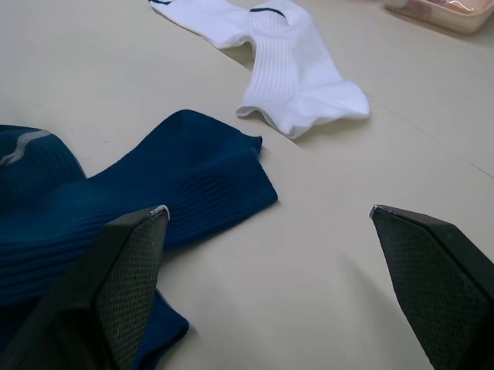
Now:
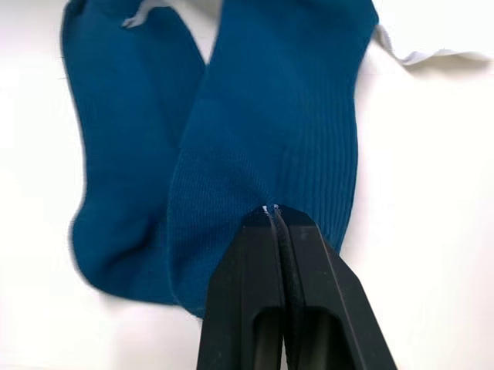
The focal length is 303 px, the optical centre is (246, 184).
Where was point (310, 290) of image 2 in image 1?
on the gripper
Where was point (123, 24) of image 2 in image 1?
[1, 162]
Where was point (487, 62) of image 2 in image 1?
[367, 118]
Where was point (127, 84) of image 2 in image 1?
out of view
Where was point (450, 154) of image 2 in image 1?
[350, 220]
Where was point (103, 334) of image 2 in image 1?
out of view
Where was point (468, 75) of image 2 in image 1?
[353, 134]
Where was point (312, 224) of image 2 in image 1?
on the gripper
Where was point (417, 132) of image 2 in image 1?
[313, 205]
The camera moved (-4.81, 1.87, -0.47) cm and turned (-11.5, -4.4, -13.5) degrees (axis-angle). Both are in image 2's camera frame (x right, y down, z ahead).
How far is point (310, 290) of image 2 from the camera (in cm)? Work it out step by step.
Same point in image 1: it moves with the camera, so can't triangulate
Depth by eye ≈ 5.8 cm
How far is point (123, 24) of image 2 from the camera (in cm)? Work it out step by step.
Same point in image 1: (1, 162)
Lens distortion: small
With the camera's turn undone = (1, 162) rotated by (11.5, 4.4, 13.5) degrees = (44, 48)
Shift in x = 44 - 123 = -79 px
Pixels from centre = 44 - 246 = -202 px
Depth = (focal length · move right - pixels from centre · move ahead) / shift = (303 · (-4.81) - (-202) · (-0.47)) / (-79) = (-1457.43 - 94.94) / (-79) = -1552.37 / (-79) = 19.7 cm
